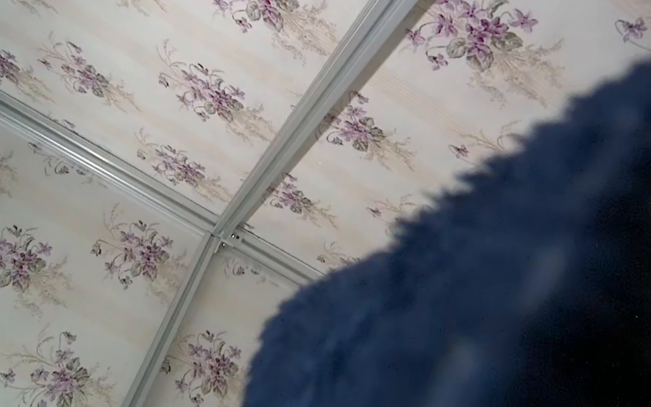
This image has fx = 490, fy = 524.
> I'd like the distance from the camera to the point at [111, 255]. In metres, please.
0.914 m.
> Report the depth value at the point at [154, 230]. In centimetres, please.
96.0 cm.
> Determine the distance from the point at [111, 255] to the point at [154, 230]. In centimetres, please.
8.7 cm.
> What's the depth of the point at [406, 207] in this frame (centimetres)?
75.6 cm.
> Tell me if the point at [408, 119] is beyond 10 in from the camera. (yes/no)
Yes.
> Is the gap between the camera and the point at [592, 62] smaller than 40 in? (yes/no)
Yes.
